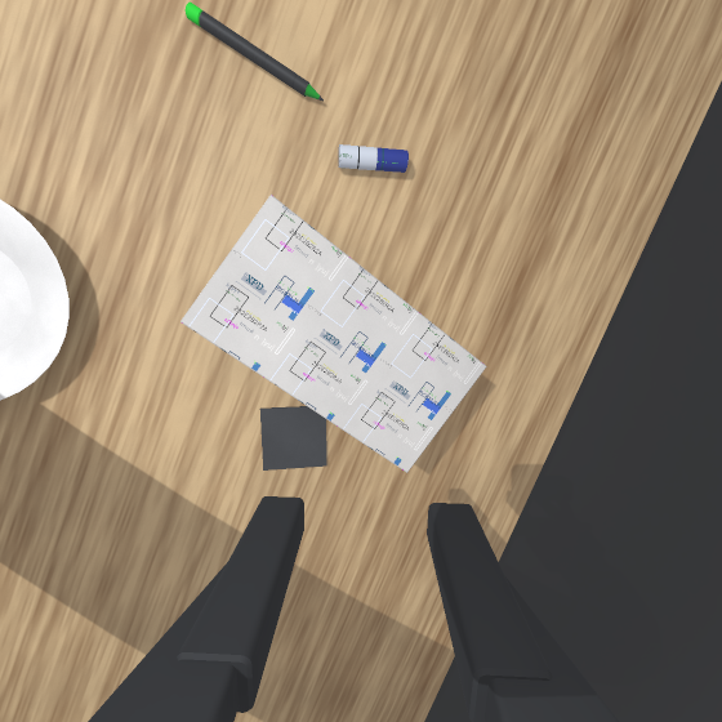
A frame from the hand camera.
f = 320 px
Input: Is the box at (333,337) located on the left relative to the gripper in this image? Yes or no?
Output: Yes
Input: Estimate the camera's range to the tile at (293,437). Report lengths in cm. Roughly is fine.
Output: 26
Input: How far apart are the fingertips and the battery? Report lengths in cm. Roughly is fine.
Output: 24
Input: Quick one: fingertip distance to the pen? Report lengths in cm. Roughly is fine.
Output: 29
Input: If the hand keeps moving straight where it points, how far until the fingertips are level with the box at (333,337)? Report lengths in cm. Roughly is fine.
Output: 13
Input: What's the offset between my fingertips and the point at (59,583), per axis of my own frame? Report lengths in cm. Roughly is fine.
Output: left 24, down 17, forward 14
